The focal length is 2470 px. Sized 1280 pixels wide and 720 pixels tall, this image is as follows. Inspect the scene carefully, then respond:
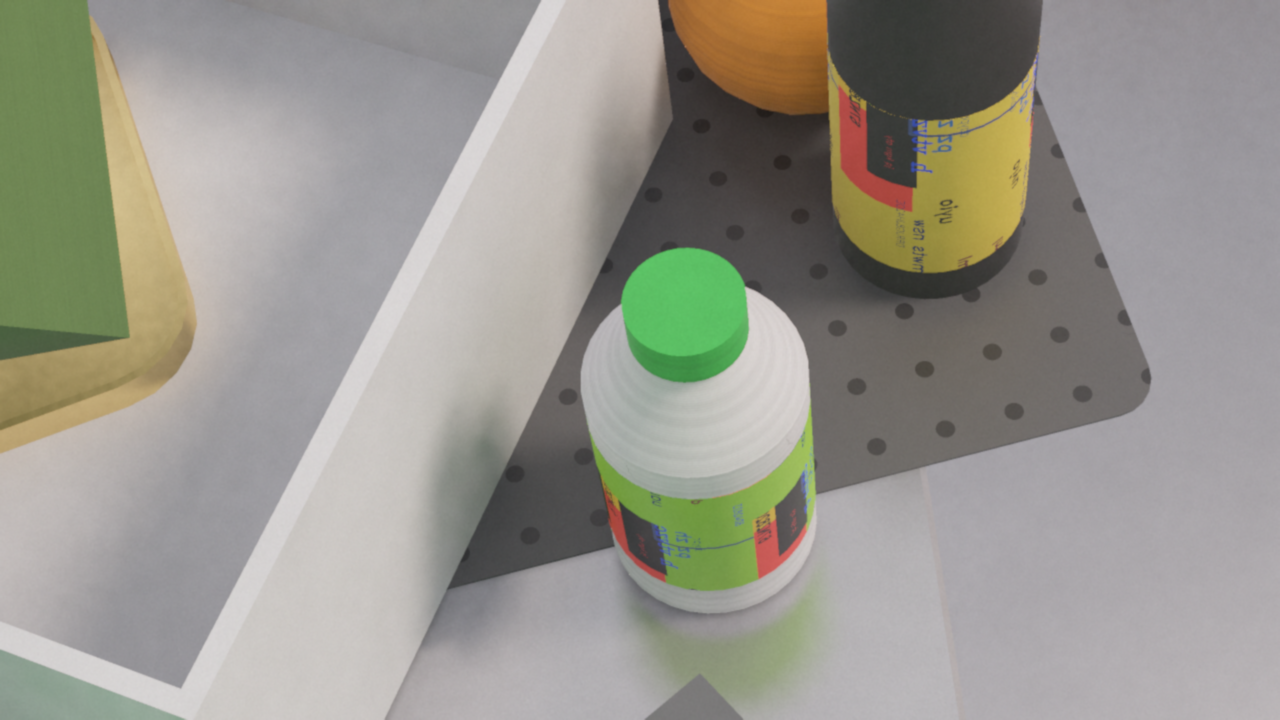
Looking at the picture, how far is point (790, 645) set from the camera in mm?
672

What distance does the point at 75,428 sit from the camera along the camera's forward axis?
2.362ft

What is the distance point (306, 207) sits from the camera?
0.75 meters

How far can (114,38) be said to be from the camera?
790 millimetres

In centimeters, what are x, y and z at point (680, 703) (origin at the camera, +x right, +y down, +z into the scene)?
(1.0, 8.8, 63.4)

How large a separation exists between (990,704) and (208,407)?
951 millimetres

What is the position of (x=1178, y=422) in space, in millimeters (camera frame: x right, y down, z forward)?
(364, 42, 1666)

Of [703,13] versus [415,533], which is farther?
[703,13]

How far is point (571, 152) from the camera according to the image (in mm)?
676

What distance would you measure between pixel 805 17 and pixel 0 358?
241mm

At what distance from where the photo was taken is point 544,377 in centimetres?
71.5

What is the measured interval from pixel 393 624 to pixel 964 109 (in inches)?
7.95

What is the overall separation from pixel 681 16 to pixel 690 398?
0.17m

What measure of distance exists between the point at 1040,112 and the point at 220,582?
0.28 meters

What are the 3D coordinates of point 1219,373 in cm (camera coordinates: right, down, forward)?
(39.5, 0.9, 168.2)

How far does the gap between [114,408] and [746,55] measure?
0.691 ft

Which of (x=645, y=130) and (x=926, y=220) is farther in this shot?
(x=645, y=130)

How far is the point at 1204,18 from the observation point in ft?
6.00

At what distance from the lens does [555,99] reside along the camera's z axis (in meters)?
0.65

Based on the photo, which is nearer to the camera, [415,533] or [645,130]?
[415,533]

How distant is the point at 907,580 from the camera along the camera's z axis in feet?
2.23
